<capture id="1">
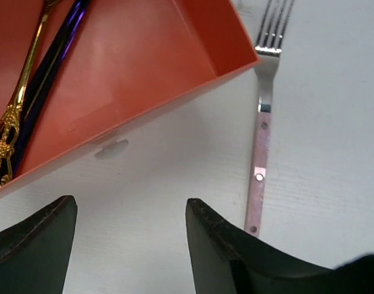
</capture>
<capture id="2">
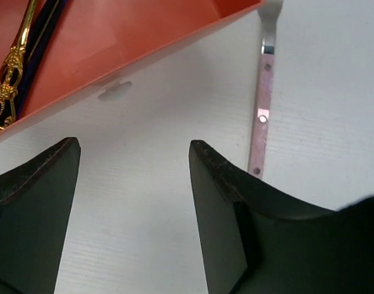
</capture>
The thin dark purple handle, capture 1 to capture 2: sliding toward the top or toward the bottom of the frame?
toward the top
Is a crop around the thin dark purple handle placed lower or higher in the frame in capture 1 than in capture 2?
lower
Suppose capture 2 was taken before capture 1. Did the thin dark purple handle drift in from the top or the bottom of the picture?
the top
